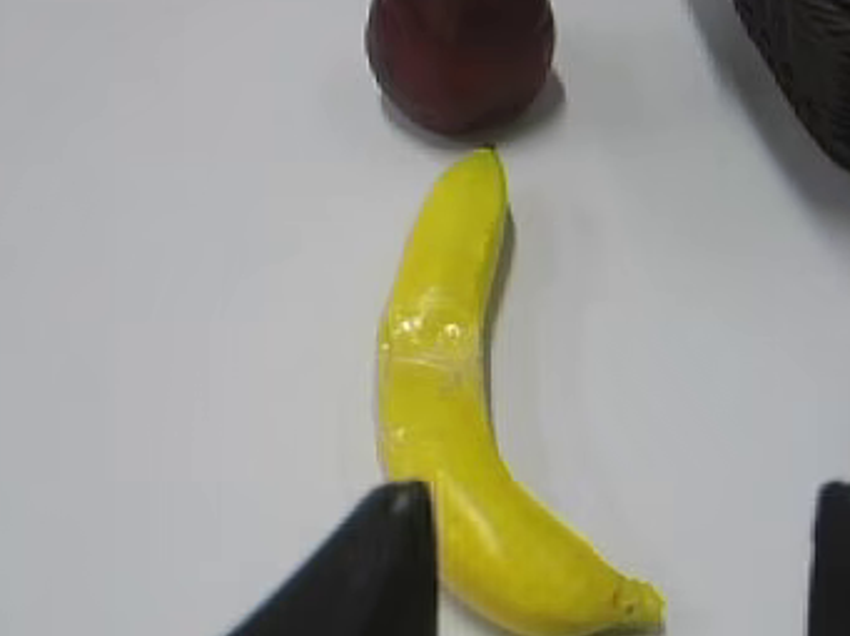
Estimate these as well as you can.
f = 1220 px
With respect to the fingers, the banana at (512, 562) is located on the left.
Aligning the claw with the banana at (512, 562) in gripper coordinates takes 0.028 m left and 0.127 m down.
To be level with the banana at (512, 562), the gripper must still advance 0.184 m.
